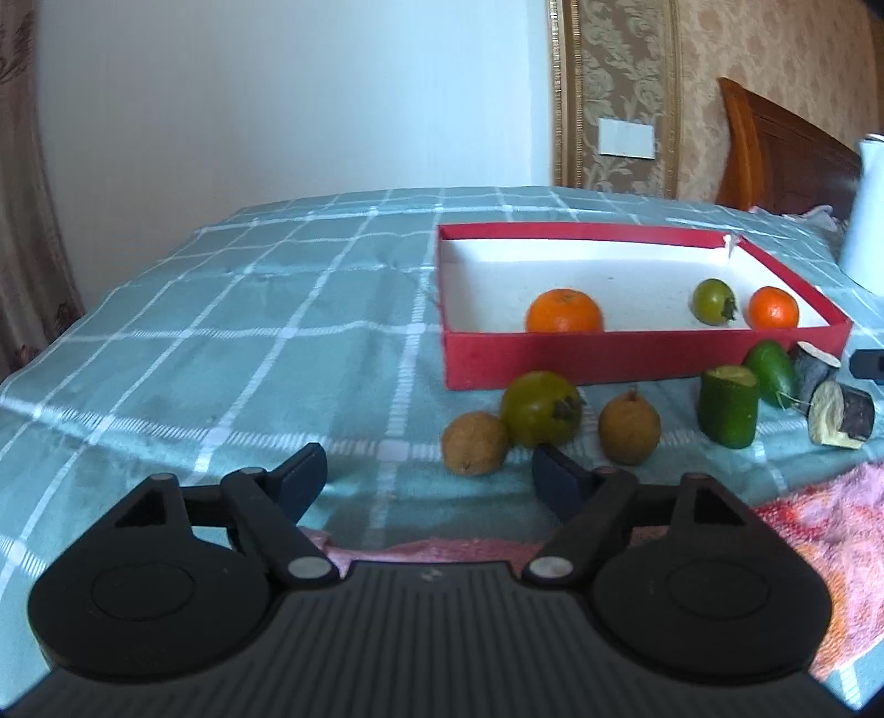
If a divider were set up midway between the brown round fruit located at 474,439 and the green tomato located at 713,302, which compartment would the brown round fruit located at 474,439 end up in, from the camera's view: left or right?
A: right B: left
Answer: B
Starting from the middle of the photo, should the arm slide right or left to avoid the red box located at 642,275?
A: left B: right
Answer: A
If I want to set a napkin beside the brown round fruit located at 474,439 on the side facing the green tomato located at 713,302, which side of the brown round fruit located at 474,439 is that in the image, right or left?
A: right B: left
Answer: A
In a Cartesian frame with y pointing up over the image, would subtracting the y of the brown round fruit located at 474,439 from the y of the green tomato located at 713,302 give a positive or negative number?
A: positive B: negative
Answer: A
